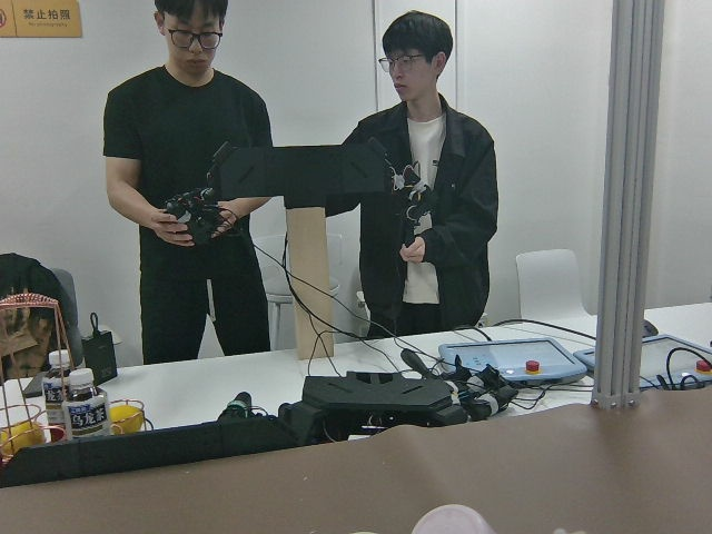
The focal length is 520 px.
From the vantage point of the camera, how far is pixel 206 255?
1712 mm

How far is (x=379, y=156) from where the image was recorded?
4.217 feet

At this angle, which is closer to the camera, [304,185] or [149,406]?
[149,406]

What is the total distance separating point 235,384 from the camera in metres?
1.214

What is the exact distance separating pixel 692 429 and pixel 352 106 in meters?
2.169

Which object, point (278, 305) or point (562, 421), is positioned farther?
point (278, 305)

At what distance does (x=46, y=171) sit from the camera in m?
2.296

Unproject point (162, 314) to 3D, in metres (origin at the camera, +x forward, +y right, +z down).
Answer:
(1.722, -0.644, 0.147)

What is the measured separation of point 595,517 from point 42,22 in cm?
263.4

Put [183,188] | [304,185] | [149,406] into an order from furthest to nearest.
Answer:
[183,188] > [304,185] > [149,406]

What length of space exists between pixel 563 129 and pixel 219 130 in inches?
78.22

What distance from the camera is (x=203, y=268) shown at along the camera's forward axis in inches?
67.73

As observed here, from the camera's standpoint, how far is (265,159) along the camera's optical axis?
1.236 meters

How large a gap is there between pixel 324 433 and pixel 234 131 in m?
1.097

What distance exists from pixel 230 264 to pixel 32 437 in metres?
0.966

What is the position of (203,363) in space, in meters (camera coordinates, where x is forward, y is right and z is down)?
(1.353, -0.402, 0.244)

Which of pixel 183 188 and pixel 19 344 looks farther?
pixel 19 344

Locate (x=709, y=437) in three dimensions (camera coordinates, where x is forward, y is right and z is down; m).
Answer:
(0.719, 0.493, 0.235)

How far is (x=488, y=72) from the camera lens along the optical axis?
2.648 m

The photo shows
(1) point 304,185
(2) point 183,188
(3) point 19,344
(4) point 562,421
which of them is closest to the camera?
(4) point 562,421

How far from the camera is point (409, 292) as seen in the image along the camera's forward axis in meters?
1.699

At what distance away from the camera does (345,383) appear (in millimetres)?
880

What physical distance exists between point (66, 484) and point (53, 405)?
0.190 meters
